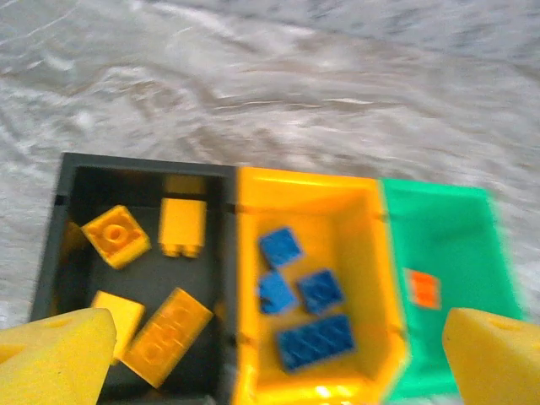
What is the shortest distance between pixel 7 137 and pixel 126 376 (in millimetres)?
230

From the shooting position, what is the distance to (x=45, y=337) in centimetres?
7.2

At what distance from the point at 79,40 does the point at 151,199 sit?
0.660ft

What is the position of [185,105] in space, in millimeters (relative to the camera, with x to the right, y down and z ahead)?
(-93, -102, 347)

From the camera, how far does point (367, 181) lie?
28.0 centimetres

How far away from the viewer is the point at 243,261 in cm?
22.8

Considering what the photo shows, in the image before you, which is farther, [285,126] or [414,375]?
[285,126]

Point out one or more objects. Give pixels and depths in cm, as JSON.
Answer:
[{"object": "green bin", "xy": [456, 253], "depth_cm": 33.6}, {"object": "black bin", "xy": [84, 182], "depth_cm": 23.6}, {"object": "yellow-orange bin", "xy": [304, 182], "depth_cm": 26.3}]

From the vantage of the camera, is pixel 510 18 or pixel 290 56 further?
pixel 510 18

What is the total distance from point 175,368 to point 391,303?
0.18 m

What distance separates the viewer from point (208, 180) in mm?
250

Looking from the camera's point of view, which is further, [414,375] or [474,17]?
[474,17]

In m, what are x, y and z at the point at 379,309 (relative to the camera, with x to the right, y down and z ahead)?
(0.082, 0.083, 0.257)

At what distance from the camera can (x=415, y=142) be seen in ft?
1.37

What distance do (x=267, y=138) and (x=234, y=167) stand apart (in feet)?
0.39

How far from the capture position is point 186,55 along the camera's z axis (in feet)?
1.21

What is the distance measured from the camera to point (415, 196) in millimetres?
300

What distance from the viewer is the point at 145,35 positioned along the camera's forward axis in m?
0.36
